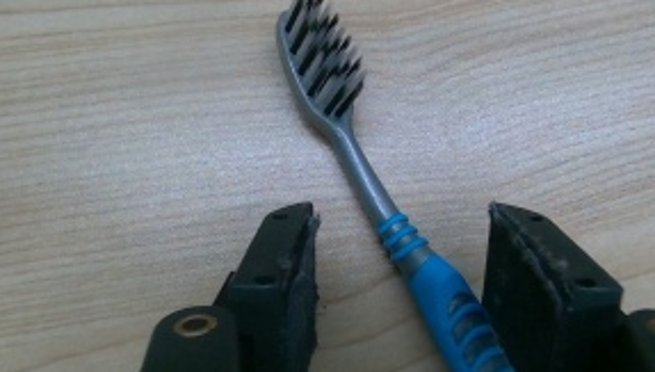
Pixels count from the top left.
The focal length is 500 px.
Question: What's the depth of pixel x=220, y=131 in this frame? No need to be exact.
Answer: About 5 inches from the camera.

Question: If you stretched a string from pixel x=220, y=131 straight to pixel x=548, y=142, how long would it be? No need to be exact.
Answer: I'd say 3 inches.

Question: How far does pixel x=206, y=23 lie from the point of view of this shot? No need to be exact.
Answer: The depth is 5 inches.

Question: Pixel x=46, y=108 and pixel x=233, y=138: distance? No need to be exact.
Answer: Best guess: 2 inches.

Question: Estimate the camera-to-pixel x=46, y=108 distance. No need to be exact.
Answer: That's 5 inches.

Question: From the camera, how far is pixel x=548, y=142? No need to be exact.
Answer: 5 inches, roughly.

